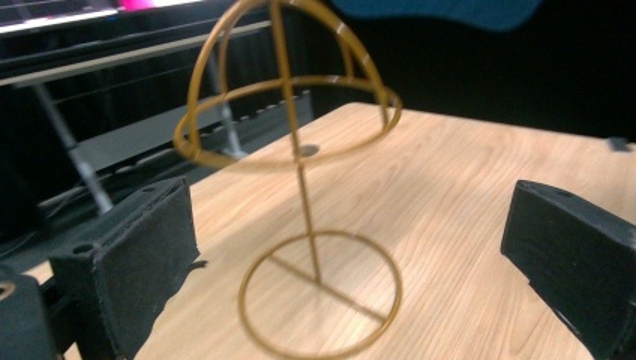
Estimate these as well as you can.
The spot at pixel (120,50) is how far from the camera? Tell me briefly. Maybe 38.0 inches.
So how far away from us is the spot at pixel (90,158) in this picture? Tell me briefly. About 57.9 inches from the camera.
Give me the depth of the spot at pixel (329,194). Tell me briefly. Maybe 18.2 inches.
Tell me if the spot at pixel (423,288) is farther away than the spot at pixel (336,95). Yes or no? No
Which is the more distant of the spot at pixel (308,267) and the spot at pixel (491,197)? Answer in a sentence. The spot at pixel (491,197) is further away.
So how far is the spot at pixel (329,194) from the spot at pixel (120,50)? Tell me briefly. About 35.0 inches, straight-line.
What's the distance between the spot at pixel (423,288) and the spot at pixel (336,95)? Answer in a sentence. It's about 56.9 inches.
